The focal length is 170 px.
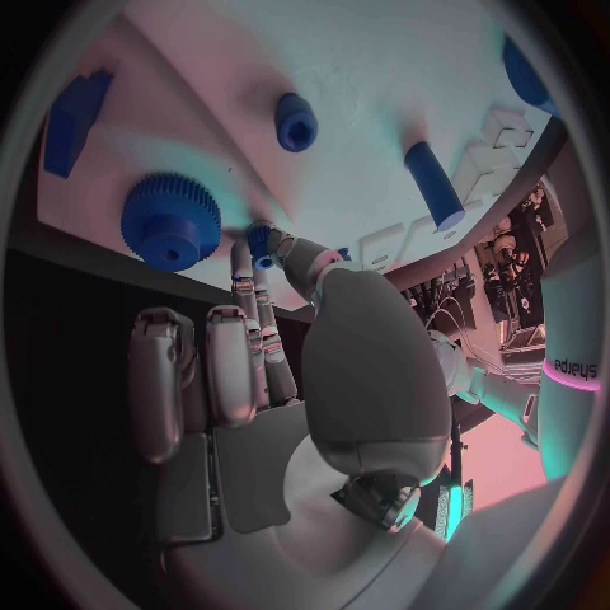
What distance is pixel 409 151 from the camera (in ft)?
0.231

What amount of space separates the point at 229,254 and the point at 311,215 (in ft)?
0.250

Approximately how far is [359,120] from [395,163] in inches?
1.61

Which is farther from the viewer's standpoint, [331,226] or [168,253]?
[331,226]

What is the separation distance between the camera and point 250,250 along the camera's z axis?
0.391 feet

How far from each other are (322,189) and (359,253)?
4.86 inches

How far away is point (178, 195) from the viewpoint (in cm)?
6.5

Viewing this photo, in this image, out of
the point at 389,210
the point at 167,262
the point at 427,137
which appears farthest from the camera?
the point at 389,210

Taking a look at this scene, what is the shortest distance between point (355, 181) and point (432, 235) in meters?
0.172

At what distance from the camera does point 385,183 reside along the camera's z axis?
101 mm

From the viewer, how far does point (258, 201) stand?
4.00 inches

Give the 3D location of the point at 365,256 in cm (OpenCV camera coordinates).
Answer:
(8.0, -4.7, 20.0)

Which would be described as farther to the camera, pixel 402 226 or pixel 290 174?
pixel 402 226

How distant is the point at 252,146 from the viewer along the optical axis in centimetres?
6.1

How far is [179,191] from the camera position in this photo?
0.065m

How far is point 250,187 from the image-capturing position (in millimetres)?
91

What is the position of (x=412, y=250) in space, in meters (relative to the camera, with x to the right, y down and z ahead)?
(0.171, -0.064, 0.224)

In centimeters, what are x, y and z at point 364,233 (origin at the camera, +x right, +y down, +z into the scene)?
(6.7, -5.9, 16.6)

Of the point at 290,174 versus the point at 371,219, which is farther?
the point at 371,219

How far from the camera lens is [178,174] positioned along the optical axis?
6.6 cm

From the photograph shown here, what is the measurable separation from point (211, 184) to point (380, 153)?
9.5cm

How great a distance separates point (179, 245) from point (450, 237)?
0.329 m

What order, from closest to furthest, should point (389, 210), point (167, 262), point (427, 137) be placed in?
point (427, 137), point (167, 262), point (389, 210)
